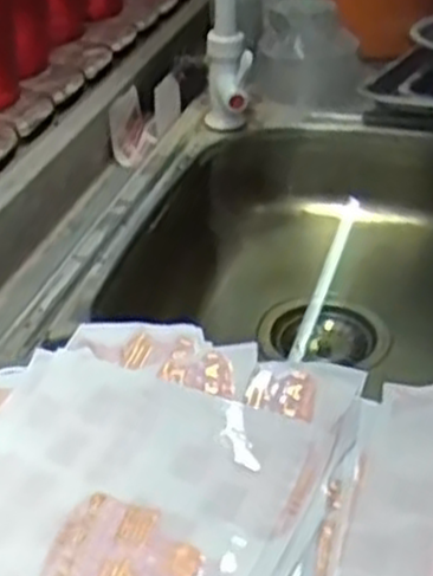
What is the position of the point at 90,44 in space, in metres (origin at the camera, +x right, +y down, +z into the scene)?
(-0.137, -0.266, 1.019)

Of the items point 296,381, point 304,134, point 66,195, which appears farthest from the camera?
point 304,134

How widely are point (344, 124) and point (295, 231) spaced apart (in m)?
0.12

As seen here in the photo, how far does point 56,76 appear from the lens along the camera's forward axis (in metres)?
0.95

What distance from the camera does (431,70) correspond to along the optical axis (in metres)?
0.90

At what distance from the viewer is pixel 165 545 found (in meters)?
0.47

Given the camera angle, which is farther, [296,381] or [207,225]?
[207,225]

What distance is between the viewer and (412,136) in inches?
34.32

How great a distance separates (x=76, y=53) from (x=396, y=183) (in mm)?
368

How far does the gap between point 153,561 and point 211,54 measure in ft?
1.76

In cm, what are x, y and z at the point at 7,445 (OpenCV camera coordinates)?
(-11.7, 8.8, 52.5)

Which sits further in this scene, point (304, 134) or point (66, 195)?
point (304, 134)

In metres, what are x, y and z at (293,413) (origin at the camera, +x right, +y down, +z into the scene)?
(0.043, 0.070, 0.531)

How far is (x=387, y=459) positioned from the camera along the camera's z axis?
19.87 inches

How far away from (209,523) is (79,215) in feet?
1.40

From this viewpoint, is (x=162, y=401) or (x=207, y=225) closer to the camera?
(x=162, y=401)

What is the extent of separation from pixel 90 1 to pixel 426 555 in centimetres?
81.6

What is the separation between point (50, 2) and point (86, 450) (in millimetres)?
646

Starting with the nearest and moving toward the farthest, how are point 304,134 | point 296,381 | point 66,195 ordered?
1. point 296,381
2. point 66,195
3. point 304,134

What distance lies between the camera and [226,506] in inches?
19.21

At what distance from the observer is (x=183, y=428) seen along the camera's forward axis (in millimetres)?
535

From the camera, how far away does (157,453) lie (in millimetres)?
523

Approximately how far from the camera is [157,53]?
95.1cm
